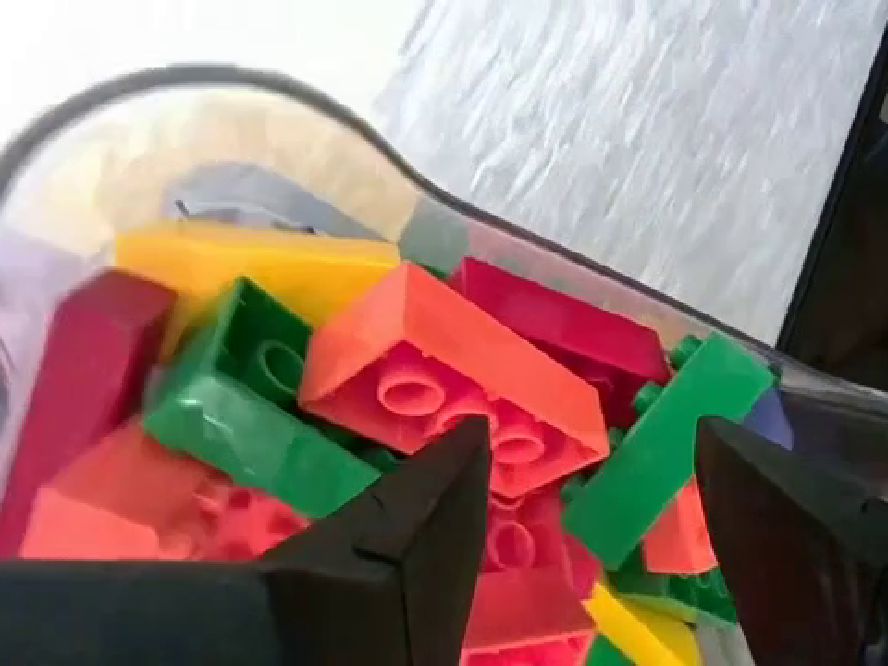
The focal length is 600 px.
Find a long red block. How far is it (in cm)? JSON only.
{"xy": [417, 363], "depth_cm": 11.7}
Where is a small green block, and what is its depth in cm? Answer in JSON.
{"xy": [692, 598], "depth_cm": 21.0}
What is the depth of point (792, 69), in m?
0.281
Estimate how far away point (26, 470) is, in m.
0.108
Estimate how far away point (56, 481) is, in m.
0.098
